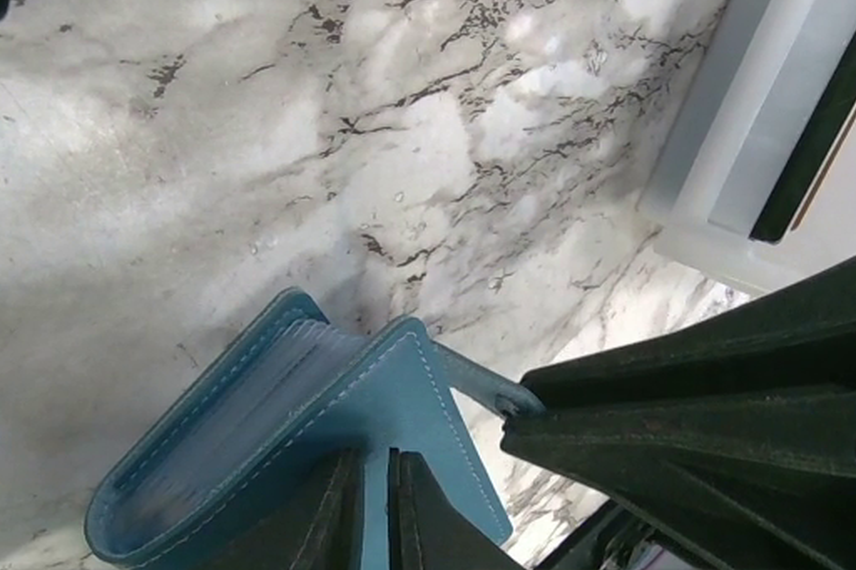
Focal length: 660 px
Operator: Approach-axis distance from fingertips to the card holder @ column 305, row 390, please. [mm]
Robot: 6
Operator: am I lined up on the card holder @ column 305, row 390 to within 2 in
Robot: Yes
